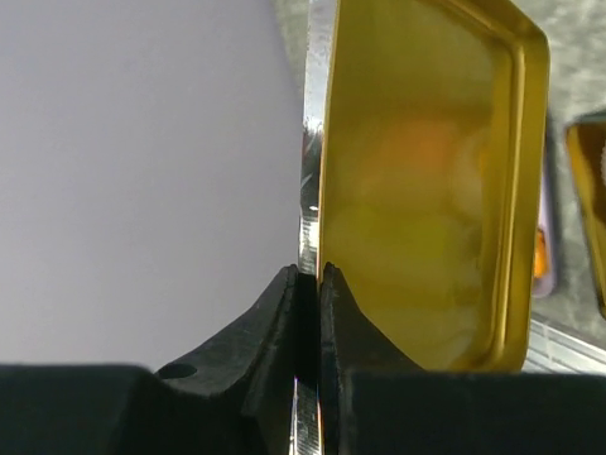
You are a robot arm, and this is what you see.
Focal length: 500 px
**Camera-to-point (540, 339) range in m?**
0.552 metres

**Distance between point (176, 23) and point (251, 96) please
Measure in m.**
0.165 metres

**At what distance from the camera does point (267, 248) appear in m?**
0.916 metres

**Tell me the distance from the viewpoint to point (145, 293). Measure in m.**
0.844 metres

